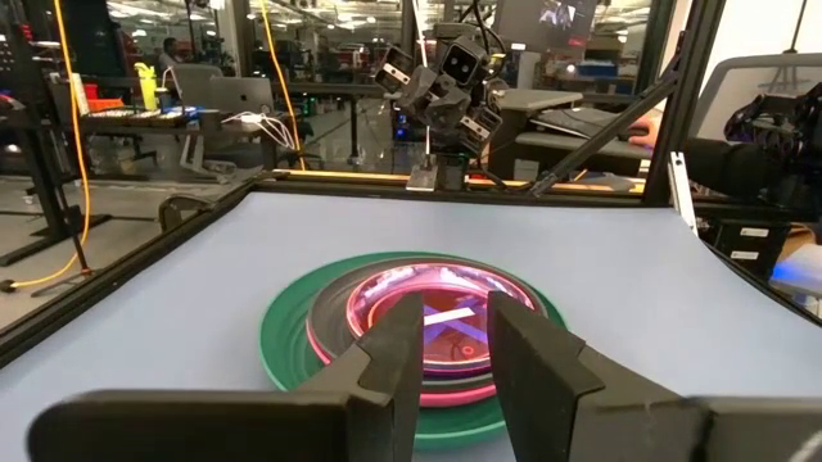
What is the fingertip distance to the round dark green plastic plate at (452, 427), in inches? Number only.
6.8

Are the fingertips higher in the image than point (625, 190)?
no

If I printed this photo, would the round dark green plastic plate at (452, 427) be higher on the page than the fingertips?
no

